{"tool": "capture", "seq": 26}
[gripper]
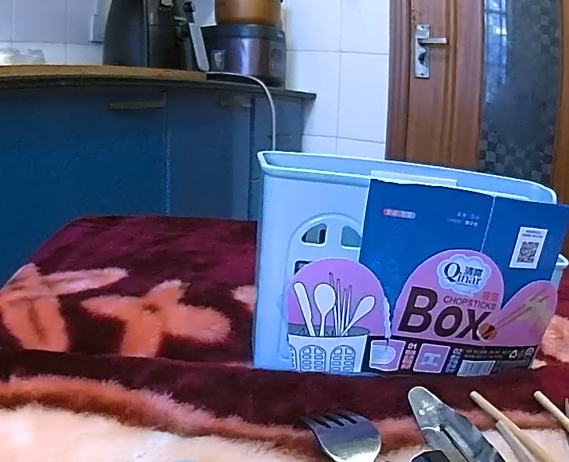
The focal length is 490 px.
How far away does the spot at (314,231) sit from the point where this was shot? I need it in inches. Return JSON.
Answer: {"estimate_in": 9.5}
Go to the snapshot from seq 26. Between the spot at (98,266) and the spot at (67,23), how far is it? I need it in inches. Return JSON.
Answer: {"estimate_in": 46.6}
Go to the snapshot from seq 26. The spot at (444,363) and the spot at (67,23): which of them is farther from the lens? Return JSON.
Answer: {"estimate": "spot at (67,23)"}
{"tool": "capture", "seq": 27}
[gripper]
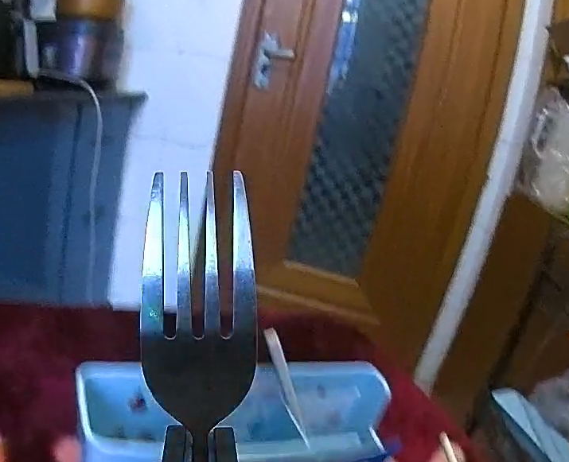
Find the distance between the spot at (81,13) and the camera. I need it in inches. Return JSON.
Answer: {"estimate_in": 49.7}
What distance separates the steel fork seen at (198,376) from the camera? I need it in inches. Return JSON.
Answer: {"estimate_in": 4.5}
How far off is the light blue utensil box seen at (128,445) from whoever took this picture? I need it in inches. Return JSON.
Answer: {"estimate_in": 7.8}
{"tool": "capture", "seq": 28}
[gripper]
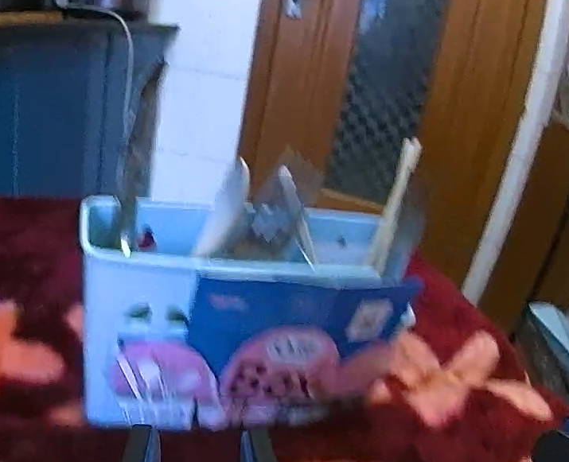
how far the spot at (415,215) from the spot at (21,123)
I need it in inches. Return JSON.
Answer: {"estimate_in": 33.7}
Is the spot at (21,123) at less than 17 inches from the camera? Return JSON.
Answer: {"estimate": false}
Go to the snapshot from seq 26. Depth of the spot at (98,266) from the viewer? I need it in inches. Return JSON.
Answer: {"estimate_in": 15.5}
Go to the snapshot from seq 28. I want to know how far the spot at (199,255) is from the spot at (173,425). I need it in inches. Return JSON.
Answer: {"estimate_in": 3.8}
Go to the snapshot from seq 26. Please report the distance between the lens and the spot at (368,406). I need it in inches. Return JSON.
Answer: {"estimate_in": 9.1}
